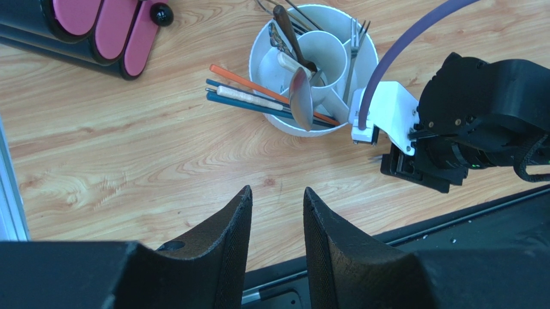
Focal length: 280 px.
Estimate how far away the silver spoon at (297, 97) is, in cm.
21.9
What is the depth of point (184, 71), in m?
0.409
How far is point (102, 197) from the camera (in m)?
0.399
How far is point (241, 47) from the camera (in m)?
0.414
